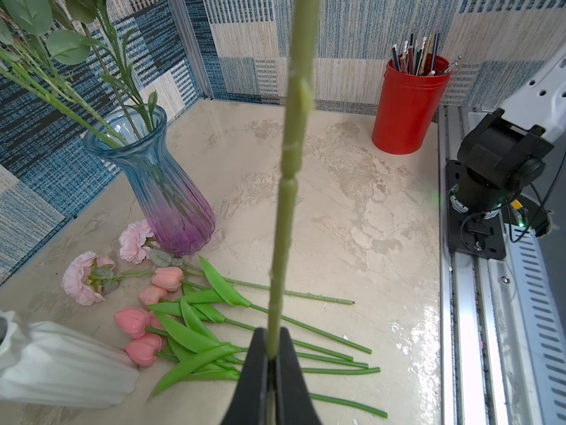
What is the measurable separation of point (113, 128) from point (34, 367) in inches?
9.87

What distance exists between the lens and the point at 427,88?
0.423 m

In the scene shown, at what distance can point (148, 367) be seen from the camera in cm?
32.5

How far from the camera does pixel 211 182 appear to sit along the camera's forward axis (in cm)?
54.2

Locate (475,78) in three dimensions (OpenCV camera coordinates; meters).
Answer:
(0.440, -0.288, 0.553)

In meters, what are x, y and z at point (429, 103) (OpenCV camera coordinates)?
(0.270, -0.189, 0.443)

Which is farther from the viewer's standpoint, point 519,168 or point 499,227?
point 499,227

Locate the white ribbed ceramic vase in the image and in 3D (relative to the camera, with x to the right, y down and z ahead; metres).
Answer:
(56, 364), at (-0.204, 0.128, 0.209)

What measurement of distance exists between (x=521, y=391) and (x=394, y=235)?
215 mm

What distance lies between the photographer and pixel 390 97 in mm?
465

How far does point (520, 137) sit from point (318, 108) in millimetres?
527

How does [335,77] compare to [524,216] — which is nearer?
[524,216]

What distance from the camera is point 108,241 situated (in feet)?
1.530

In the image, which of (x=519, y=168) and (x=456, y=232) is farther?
(x=456, y=232)

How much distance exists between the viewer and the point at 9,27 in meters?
0.228

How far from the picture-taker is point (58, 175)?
1.649ft

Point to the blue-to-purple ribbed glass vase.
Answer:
[166, 191]

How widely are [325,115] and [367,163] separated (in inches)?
8.20

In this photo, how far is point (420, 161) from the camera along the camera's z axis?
51.1 cm
